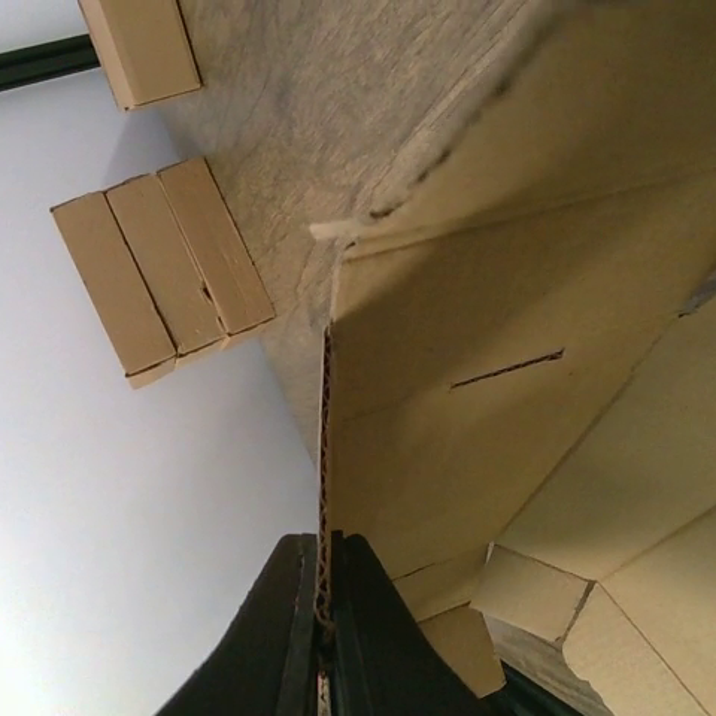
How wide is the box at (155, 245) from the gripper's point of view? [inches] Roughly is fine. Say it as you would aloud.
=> six inches
